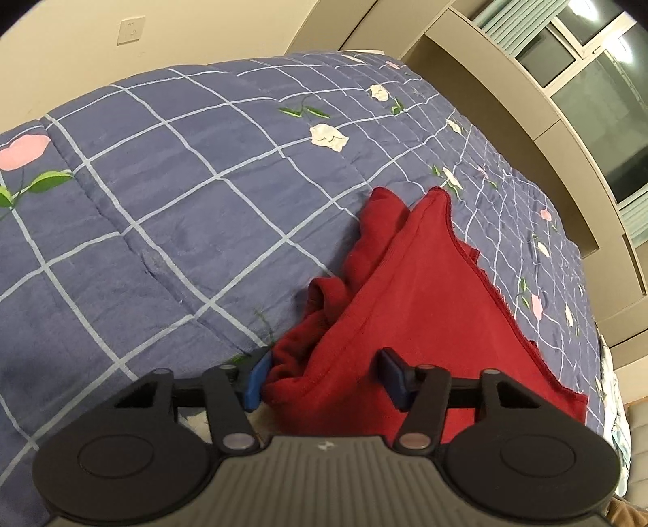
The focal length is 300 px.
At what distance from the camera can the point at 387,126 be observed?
1.254 feet

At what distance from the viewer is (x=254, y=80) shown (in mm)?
275

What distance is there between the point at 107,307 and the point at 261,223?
0.367ft

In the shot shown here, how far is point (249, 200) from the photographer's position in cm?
19.7

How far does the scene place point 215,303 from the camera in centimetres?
15.6

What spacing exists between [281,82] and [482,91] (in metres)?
1.475

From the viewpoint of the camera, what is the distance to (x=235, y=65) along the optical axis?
283 millimetres

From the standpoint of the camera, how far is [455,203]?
0.381m

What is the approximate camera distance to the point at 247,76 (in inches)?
10.80

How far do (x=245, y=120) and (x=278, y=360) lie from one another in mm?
207

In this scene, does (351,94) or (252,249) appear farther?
(351,94)

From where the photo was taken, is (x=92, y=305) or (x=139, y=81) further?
(x=139, y=81)

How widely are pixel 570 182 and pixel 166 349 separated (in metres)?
1.581

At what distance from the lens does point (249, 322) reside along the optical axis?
162 millimetres

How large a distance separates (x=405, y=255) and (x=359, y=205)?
0.087 metres

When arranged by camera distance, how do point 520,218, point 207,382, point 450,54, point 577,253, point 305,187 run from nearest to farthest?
point 207,382 < point 305,187 < point 520,218 < point 577,253 < point 450,54

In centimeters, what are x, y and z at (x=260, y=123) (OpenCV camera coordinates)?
(-6.1, -14.3, 23.9)

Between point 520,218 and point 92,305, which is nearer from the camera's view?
point 92,305

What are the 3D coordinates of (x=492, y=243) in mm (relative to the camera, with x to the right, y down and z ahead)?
(247, -57, 403)

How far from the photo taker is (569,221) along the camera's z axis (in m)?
1.353

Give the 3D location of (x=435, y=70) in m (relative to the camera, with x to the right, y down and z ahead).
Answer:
(0.584, -1.146, 1.256)

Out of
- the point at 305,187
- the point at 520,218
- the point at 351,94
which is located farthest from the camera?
the point at 520,218

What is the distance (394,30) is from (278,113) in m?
1.275
